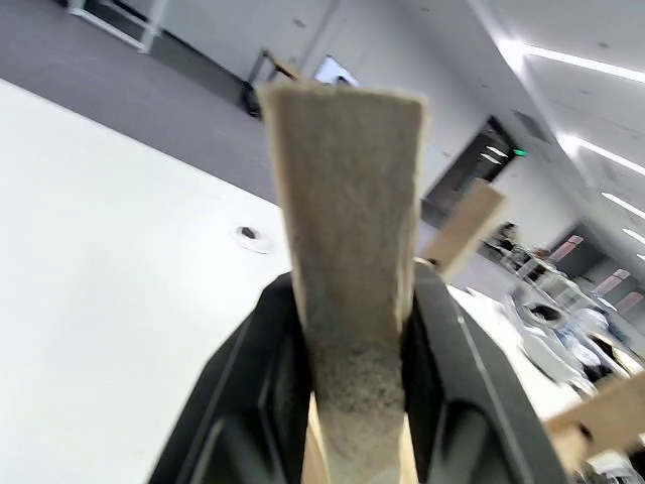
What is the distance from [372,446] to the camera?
3.22 inches

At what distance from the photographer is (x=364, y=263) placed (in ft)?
0.192

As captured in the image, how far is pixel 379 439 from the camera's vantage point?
3.16 inches

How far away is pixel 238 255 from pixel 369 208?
38.0 centimetres

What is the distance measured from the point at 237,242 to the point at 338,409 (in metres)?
0.386

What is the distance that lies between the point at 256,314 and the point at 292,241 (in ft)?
0.060

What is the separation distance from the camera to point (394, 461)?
0.086m

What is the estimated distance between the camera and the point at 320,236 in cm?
5.7

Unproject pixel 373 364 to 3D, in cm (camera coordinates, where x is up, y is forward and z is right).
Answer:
(-2.3, 6.7, 0.9)

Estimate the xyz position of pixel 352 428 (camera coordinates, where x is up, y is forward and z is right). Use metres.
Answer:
(-0.043, 0.078, 0.005)

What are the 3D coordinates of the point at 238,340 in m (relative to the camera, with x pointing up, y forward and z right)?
(-0.016, 0.060, -0.019)

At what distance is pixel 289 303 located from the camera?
66mm

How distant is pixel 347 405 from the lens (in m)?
0.073

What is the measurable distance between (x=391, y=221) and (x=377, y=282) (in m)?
0.012

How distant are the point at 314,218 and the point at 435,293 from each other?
32mm

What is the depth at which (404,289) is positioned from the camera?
62 millimetres

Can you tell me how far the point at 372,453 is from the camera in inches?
3.30
